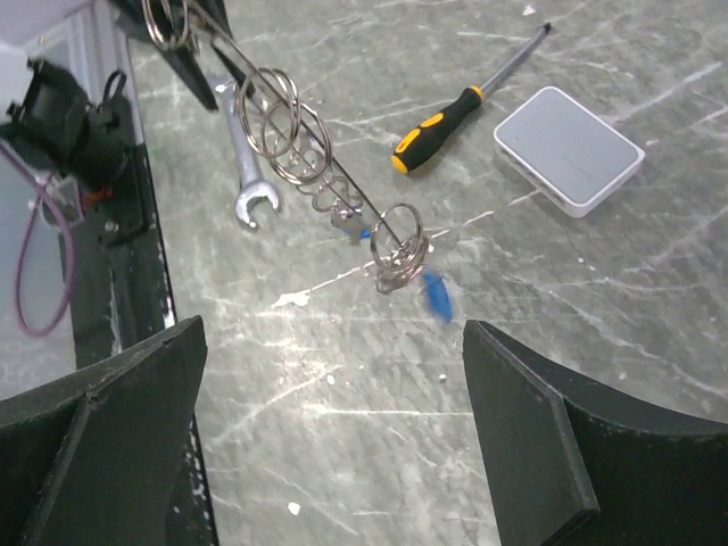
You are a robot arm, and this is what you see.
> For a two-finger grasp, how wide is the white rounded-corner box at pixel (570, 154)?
approx. 75 mm
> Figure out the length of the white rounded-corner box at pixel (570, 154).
approx. 106 mm
